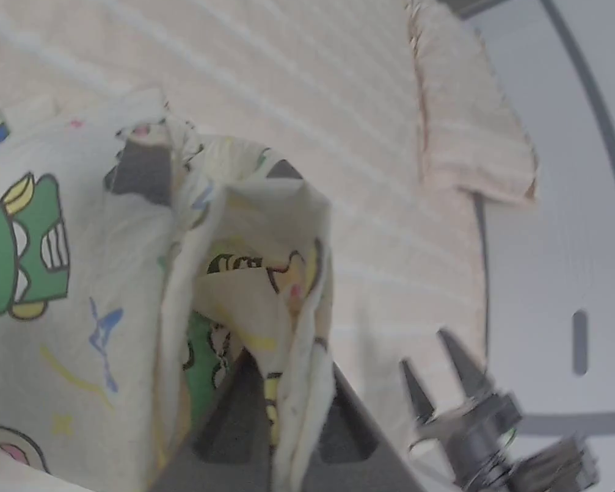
Distance of the spot at pixel (87, 37) relative to the spot at pixel (477, 174) (inches)?
31.1 in.
So how far away from us is the spot at pixel (477, 174) in this picture (inches)?
27.7 in.
Guess how far the spot at pixel (291, 35) is from the lens. Give it in inches.
14.6 in.
